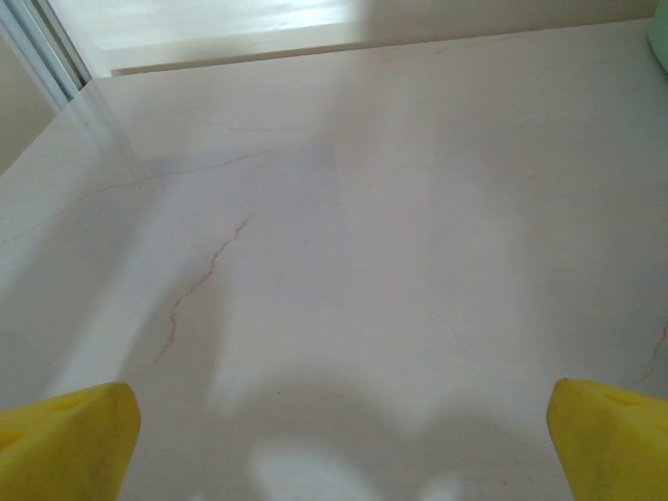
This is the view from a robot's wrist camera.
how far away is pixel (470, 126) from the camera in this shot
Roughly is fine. Looks like 28 centimeters.
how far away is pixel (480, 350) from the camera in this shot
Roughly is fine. Looks like 17 centimeters.
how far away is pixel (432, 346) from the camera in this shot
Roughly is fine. Looks like 18 centimeters.
